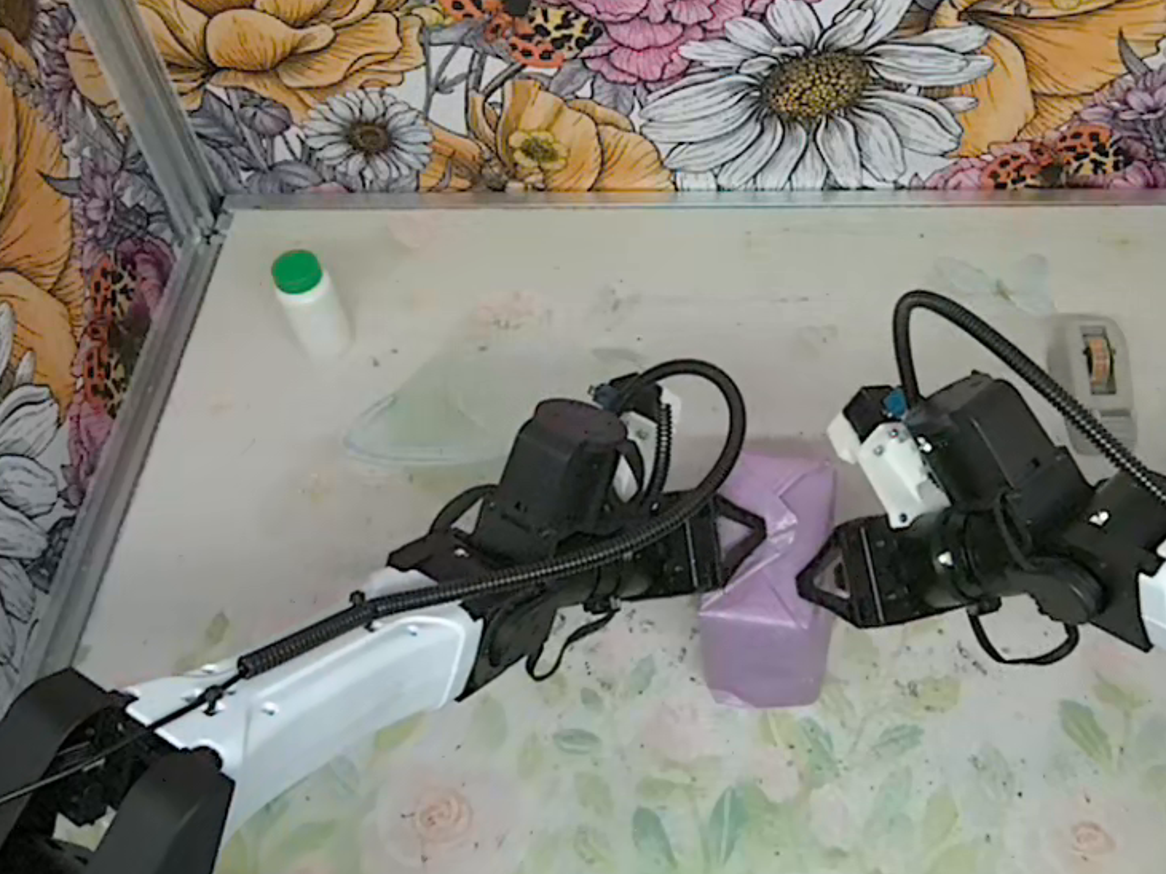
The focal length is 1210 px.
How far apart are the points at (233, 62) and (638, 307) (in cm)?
45.1
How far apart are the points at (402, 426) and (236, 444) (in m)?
0.144
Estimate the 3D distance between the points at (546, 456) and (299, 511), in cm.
43.2
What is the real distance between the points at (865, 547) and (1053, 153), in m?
0.663
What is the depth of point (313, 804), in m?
0.862
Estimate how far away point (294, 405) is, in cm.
108.6
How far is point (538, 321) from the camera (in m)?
1.145
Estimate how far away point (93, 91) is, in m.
1.100
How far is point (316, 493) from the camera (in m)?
1.023
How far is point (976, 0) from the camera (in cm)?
111.2
